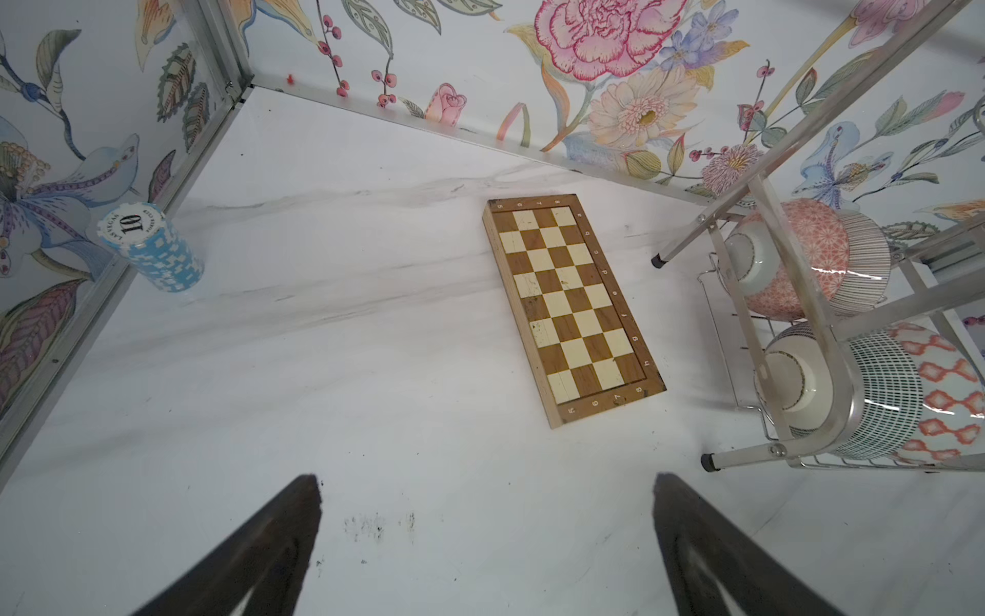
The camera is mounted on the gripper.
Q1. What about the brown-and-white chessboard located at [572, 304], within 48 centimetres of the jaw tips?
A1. yes

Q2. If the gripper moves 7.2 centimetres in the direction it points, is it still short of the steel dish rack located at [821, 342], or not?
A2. yes

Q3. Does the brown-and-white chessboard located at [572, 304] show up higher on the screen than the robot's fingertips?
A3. yes

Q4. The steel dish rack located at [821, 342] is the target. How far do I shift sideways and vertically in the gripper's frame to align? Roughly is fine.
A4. right: 0.25 metres, then down: 0.06 metres

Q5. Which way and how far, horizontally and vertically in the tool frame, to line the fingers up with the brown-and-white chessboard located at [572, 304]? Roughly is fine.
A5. right: 0.09 metres, then down: 0.08 metres

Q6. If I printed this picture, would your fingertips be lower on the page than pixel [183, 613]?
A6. no

